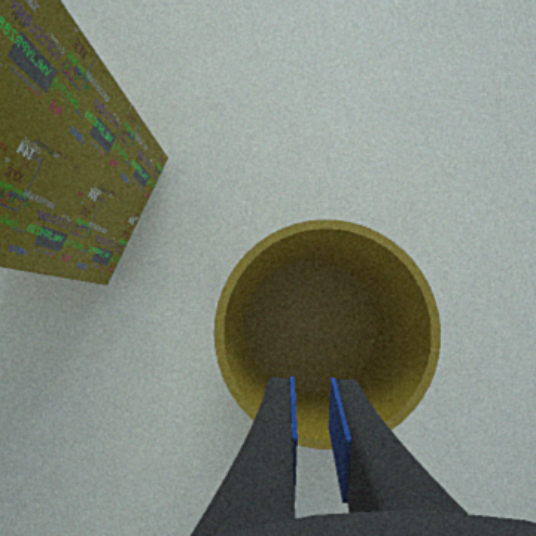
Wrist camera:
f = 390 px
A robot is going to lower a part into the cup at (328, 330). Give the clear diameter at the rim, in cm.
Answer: 9cm
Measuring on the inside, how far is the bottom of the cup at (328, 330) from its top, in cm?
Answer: 8cm
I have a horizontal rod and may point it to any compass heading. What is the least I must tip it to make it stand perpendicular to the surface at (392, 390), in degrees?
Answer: 2 degrees
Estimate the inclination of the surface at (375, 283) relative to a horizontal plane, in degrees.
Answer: 87 degrees
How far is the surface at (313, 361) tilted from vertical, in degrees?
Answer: 90 degrees
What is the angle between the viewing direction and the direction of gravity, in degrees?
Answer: 7 degrees
